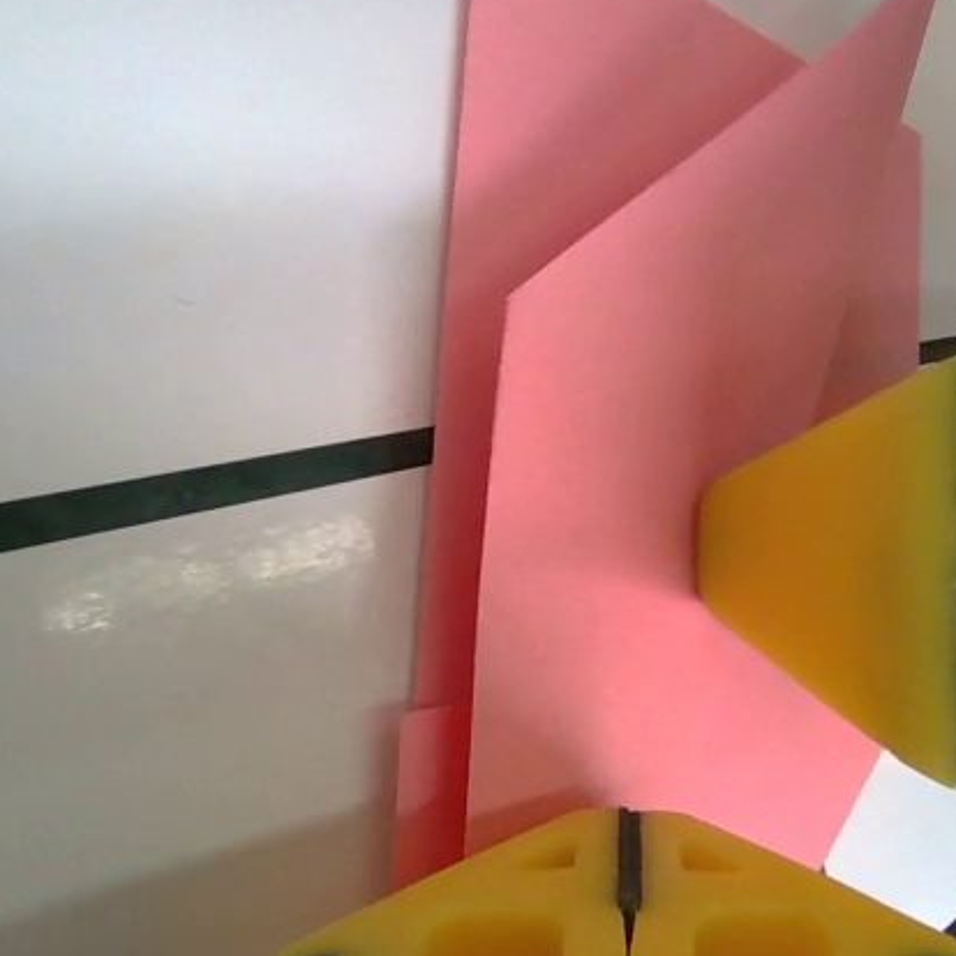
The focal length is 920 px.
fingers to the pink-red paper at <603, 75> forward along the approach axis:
2.5 in.
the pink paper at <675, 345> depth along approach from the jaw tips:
1.9 in.
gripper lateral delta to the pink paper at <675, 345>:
Right: 0.2 in.
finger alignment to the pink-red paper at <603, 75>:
Left: 0.1 in; up: 2.8 in.
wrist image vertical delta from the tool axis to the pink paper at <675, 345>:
Up: 1.6 in.
